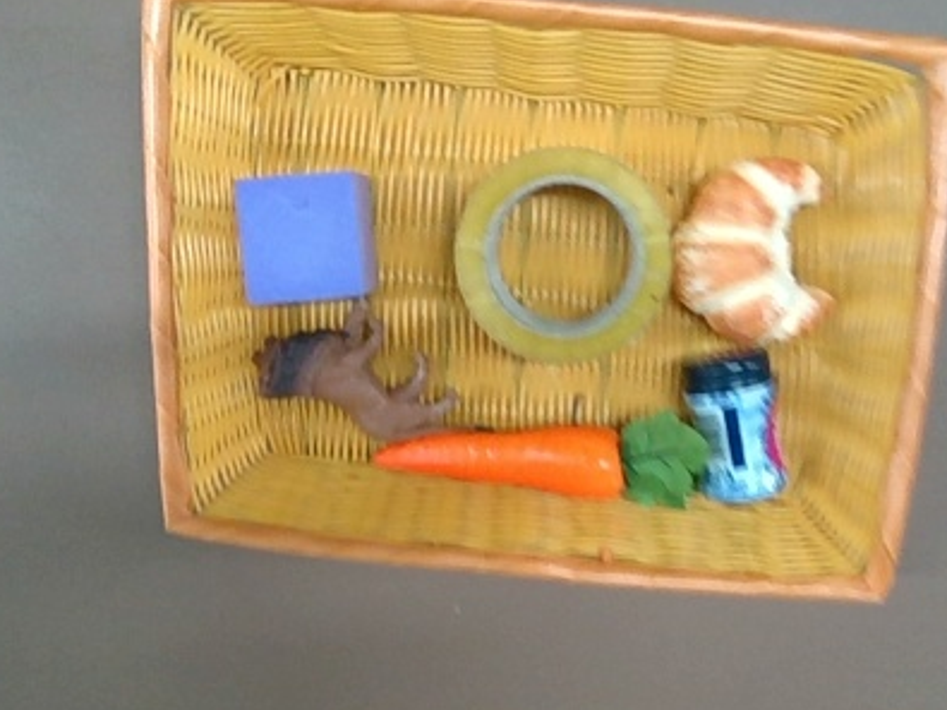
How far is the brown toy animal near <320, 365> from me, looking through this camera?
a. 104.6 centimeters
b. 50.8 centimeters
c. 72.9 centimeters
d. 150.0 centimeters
b
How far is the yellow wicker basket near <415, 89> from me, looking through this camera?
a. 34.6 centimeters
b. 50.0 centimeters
b
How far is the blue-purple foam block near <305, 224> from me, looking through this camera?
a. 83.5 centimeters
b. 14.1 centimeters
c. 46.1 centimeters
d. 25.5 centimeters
c
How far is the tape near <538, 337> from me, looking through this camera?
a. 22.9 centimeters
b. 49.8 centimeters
b
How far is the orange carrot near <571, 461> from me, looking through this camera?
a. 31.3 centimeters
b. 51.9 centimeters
b
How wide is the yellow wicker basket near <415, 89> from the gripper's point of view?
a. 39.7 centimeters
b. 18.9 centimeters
a
